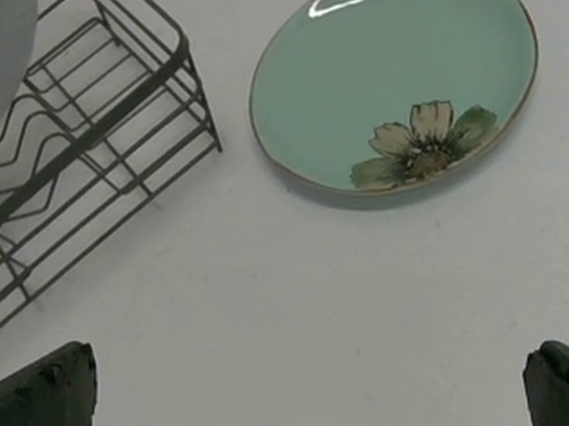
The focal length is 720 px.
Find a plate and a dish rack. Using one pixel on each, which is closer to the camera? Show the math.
Plate: pixel (401, 73), depth: about 49.1 cm
Dish rack: pixel (82, 145), depth: about 43.0 cm
Comparison: 43.0 < 49.1
Closer to the camera: dish rack
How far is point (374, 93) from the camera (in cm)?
48.9
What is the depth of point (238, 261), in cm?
46.3
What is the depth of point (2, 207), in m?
0.42
